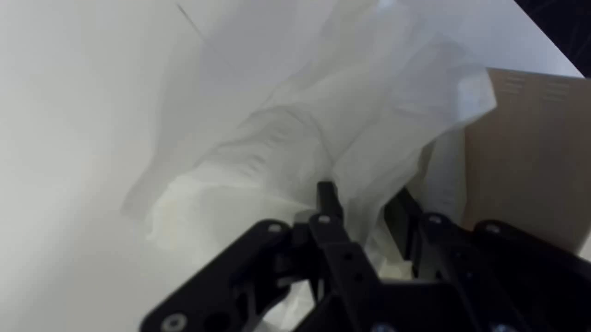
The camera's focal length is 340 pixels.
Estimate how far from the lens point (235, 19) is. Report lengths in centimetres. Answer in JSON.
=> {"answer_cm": 18.8}
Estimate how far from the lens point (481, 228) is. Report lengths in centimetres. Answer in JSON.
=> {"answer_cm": 12.0}
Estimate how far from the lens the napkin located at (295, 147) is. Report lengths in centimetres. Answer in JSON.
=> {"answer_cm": 19.6}
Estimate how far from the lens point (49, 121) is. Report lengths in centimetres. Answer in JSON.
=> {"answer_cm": 18.5}
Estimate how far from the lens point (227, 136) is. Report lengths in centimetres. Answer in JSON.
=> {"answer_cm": 21.0}
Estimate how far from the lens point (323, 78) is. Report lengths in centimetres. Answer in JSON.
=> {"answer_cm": 19.9}
